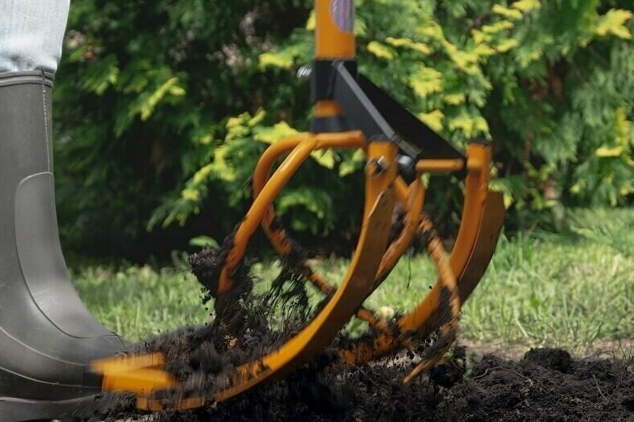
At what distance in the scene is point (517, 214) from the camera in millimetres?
9996

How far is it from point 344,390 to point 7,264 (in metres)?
0.80

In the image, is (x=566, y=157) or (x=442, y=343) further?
(x=566, y=157)

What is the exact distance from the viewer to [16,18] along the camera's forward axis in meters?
4.04

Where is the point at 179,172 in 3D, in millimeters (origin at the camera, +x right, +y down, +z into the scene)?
(-614, -172, 9771)

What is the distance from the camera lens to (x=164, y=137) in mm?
9725

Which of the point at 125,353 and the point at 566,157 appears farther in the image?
the point at 566,157

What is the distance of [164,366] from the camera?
11.4 feet

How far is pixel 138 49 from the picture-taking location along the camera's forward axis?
936cm

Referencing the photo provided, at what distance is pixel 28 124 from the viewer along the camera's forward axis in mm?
4071

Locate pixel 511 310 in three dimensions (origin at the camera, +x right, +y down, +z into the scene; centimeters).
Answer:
(54, 28, 612)

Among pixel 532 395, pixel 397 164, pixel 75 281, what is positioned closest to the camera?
pixel 397 164

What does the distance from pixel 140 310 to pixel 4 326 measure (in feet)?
9.04

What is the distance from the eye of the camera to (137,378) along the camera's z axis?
11.5ft

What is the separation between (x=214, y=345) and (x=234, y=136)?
18.5ft

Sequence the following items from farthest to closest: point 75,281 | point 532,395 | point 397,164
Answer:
1. point 75,281
2. point 532,395
3. point 397,164

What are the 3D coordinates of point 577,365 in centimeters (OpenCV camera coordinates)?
(54, 32, 451)

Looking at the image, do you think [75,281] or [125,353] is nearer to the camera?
[125,353]

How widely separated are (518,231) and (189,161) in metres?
1.54

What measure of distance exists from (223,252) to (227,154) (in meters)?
5.45

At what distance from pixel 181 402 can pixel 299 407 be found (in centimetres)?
25

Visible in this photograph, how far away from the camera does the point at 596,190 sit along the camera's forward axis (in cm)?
1000

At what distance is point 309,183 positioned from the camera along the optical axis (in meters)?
9.28
